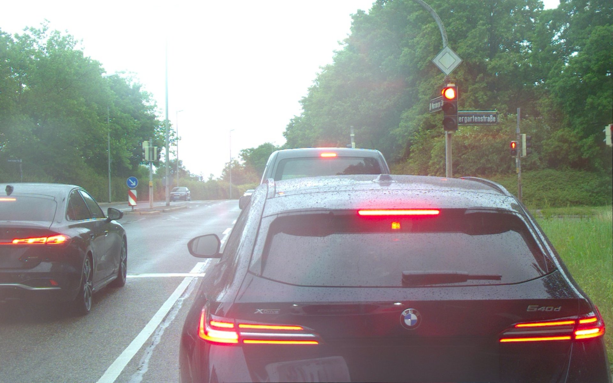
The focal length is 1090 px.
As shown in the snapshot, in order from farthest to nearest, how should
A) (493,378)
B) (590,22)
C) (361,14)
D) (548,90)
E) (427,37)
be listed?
(361,14) → (427,37) → (548,90) → (590,22) → (493,378)

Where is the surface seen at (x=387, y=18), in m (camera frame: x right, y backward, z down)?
(5.01, -66.50, -10.25)

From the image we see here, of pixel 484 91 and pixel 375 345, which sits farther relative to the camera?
pixel 484 91

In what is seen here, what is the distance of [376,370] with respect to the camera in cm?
416

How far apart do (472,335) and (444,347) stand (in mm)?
133

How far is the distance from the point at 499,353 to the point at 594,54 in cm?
4666

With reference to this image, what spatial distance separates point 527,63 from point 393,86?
10.9 m

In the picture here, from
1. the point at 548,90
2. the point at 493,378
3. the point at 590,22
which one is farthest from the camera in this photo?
the point at 548,90

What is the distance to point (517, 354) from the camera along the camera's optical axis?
4.18 m

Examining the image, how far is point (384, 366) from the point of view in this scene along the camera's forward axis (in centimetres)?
415

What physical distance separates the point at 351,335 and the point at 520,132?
1838 inches

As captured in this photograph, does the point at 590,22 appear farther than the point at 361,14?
No

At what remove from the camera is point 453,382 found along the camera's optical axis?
4148 mm

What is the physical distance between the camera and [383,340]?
13.6 feet

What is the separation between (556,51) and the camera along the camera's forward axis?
5258cm

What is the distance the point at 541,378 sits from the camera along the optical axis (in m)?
4.22

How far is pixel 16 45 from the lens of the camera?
72133 mm

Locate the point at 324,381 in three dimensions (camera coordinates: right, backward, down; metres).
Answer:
(0.07, -4.15, 0.73)

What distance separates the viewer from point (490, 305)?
13.6 feet

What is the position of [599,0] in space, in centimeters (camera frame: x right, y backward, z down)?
(1405, -5213, -884)

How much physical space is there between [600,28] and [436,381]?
48003 millimetres

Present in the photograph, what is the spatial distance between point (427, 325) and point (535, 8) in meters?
58.2
